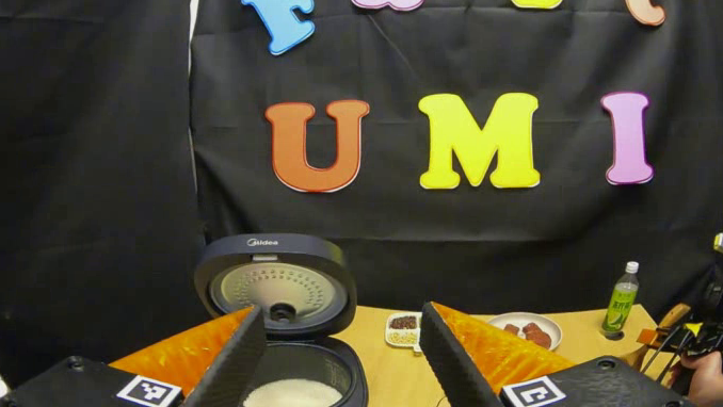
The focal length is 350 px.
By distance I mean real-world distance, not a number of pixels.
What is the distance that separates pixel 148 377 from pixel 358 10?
3.432 feet

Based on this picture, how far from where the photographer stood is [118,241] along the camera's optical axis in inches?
32.95

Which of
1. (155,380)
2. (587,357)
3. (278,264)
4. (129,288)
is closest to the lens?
(155,380)

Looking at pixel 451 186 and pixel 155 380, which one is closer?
pixel 155 380

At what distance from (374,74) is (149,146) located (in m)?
0.733

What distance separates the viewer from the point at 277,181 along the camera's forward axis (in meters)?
1.023

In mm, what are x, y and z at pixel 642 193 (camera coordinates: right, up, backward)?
(762, 1, -695)

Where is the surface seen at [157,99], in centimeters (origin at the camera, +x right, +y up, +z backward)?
(-64.9, 35.5, -89.1)

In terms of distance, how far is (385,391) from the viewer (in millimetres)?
541

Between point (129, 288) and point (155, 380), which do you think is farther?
point (129, 288)

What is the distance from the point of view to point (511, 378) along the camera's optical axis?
0.083 metres

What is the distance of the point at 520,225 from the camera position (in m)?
0.848

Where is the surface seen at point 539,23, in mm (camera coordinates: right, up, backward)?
(500, 545, -725)

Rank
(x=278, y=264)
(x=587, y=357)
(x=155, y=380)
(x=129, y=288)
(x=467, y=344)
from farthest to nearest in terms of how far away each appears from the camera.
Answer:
(x=129, y=288)
(x=587, y=357)
(x=278, y=264)
(x=467, y=344)
(x=155, y=380)

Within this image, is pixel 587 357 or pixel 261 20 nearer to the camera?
pixel 587 357

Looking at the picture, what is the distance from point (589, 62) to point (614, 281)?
69.3cm

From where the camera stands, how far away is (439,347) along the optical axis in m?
0.122

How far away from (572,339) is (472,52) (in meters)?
0.869

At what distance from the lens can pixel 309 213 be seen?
3.341 feet

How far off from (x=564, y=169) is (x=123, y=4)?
1.419m

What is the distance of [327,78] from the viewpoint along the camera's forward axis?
933 mm

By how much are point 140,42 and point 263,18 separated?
0.420 metres

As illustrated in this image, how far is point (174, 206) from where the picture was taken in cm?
98.8
